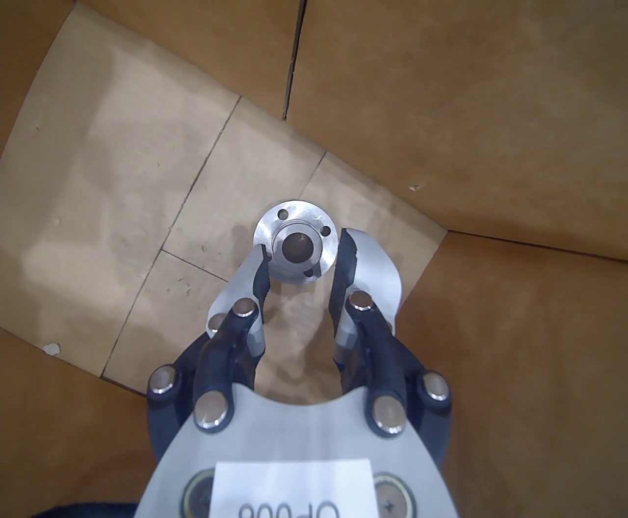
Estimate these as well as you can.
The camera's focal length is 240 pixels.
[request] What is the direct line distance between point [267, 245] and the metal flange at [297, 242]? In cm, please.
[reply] 2.0 cm
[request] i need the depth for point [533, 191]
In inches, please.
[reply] 3.0 in
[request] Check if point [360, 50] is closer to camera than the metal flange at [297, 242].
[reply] yep
